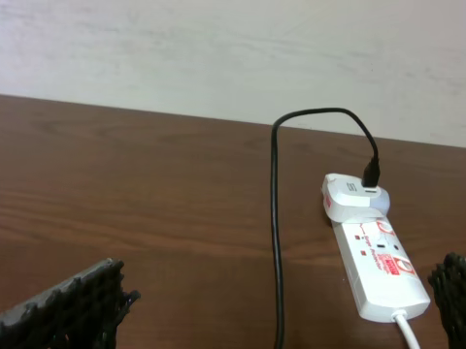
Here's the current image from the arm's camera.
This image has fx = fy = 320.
To reach the white adapter located at (392, 300), the hand has to go right.
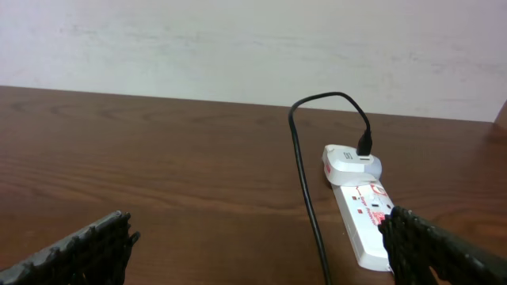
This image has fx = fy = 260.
To reach the white adapter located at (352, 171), the hand has to go right.
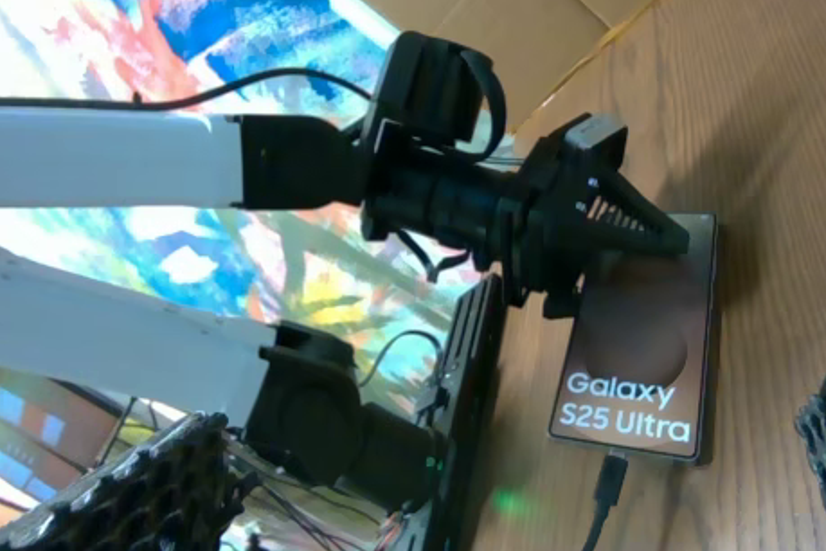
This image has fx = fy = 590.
To reach the phone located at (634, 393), the hand has to go right.
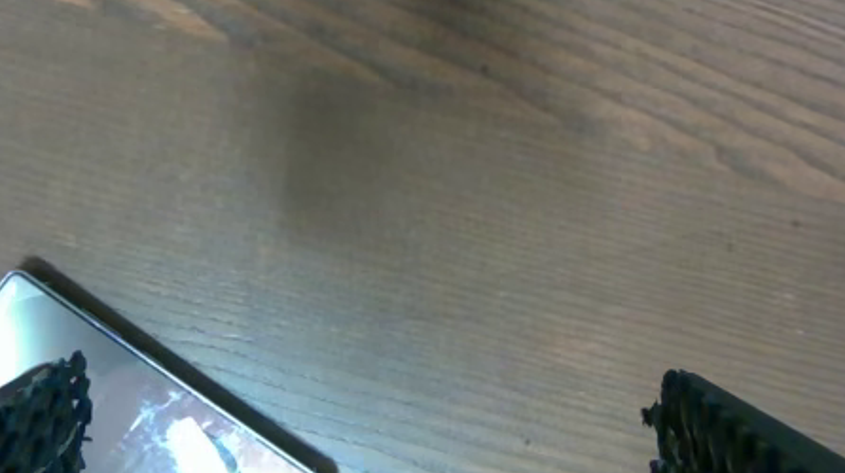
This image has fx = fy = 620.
To reach the phone, the hand has to go left.
